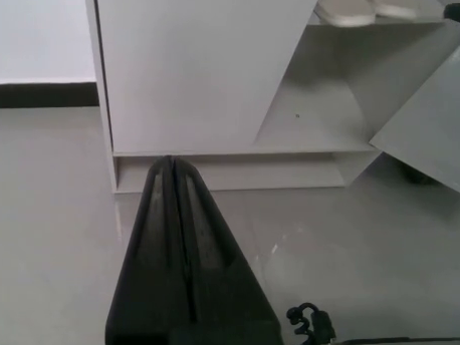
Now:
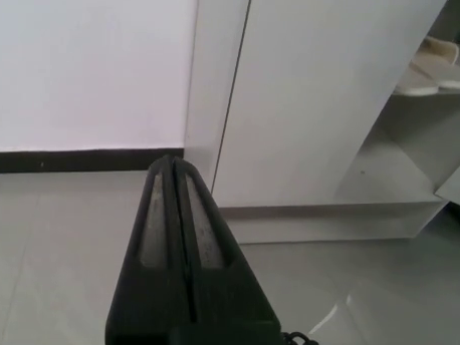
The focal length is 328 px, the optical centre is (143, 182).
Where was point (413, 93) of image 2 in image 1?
[343, 23]
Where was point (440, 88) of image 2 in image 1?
[378, 16]
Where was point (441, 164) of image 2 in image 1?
[380, 109]
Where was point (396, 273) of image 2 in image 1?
[320, 224]
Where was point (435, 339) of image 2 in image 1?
[339, 292]
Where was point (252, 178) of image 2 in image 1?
[151, 124]
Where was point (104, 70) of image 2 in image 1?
out of view
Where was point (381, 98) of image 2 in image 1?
[292, 29]
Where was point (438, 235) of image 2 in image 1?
[377, 183]
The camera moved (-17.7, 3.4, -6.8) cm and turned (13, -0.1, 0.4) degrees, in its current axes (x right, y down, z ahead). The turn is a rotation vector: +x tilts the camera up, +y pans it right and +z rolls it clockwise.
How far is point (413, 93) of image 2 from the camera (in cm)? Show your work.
In image 1: (343, 23)
Lens distortion: too large to triangulate
Estimated depth ≈ 50.9 cm
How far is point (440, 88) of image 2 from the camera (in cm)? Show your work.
In image 1: (378, 16)
Lens distortion: too large to triangulate
Estimated depth ≈ 52.0 cm
